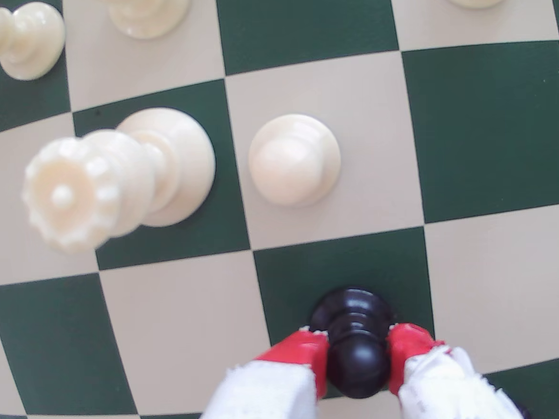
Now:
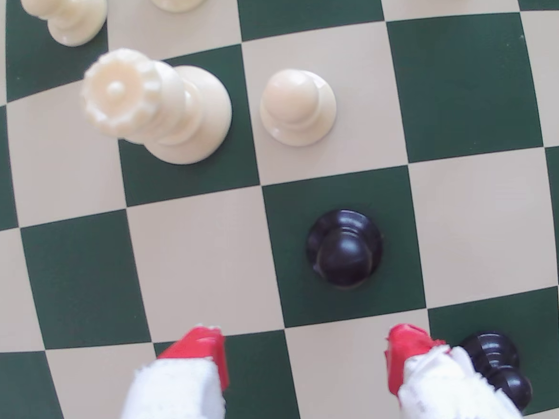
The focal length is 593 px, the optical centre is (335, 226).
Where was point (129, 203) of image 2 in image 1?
[101, 267]
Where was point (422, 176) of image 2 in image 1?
[440, 238]
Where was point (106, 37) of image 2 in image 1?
[65, 70]
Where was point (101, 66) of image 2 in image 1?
[42, 164]
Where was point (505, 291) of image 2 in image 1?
[526, 360]
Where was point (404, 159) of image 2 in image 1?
[420, 219]
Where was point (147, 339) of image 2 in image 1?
[133, 411]
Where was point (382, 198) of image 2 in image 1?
[393, 263]
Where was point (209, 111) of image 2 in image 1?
[188, 170]
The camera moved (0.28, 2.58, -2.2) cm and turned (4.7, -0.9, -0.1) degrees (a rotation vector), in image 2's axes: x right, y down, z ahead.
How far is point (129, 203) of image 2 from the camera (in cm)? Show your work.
Match in image 1: (101, 267)
Lens distortion: too large to triangulate
Depth by eye: about 14.9 cm
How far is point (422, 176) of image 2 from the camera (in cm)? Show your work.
Match in image 1: (440, 238)
Lens distortion: small
Without the rotation = (440, 238) rotated by (-4.7, 0.9, 0.1) degrees = (450, 287)
Disparity in y = 287 - 176 = 111 px
Pixels from centre = 287 - 226 = 61 px
Depth = (focal length * move down - pixels from centre * move ahead) / disparity = (593 * 2.58 - 61 * (-2.2)) / 111 = (1529.94 - (-134.2)) / 111 = 1664.14 / 111 = 15.0 cm
